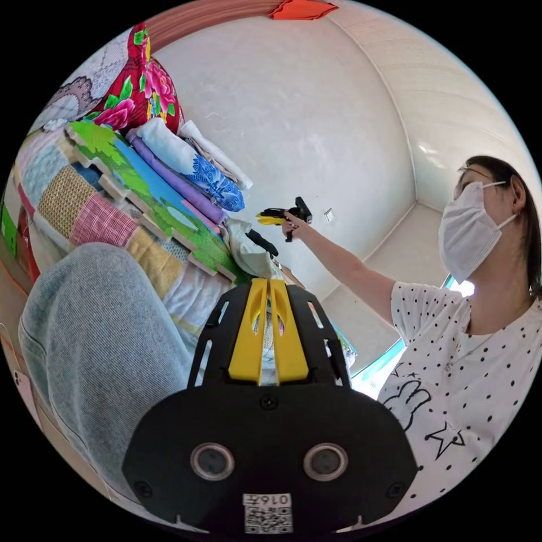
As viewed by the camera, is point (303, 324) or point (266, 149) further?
point (266, 149)

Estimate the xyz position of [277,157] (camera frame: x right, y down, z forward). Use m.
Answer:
(0.046, -1.038, 1.162)

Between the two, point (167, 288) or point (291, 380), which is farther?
point (167, 288)

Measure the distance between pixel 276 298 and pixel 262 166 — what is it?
1.427 metres

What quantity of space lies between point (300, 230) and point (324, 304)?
2192 millimetres

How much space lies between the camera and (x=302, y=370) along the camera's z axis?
0.062 m

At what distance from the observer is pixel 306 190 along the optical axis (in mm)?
1439

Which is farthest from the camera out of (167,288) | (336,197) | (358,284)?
(336,197)

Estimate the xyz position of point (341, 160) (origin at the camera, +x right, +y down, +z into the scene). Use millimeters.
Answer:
(739, -1241, 1348)

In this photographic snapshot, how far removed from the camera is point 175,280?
0.218 metres

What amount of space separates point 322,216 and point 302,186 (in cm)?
44.6

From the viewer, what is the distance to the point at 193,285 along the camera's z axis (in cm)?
24.0

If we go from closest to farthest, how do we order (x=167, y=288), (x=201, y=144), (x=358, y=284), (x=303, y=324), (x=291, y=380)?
(x=291, y=380) → (x=303, y=324) → (x=167, y=288) → (x=358, y=284) → (x=201, y=144)

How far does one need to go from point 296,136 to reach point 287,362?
166.0 cm

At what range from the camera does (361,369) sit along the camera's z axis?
1.676 meters

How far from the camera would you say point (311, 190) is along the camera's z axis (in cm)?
145.8

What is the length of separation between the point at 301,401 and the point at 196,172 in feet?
1.768

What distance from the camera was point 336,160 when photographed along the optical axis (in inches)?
52.45

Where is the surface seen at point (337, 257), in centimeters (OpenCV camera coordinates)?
(17.6, -5.2, 41.1)

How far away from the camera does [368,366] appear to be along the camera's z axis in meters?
1.635

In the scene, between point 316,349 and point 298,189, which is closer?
point 316,349

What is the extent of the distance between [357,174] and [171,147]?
6.385 ft

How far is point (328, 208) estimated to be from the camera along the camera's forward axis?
165.5cm
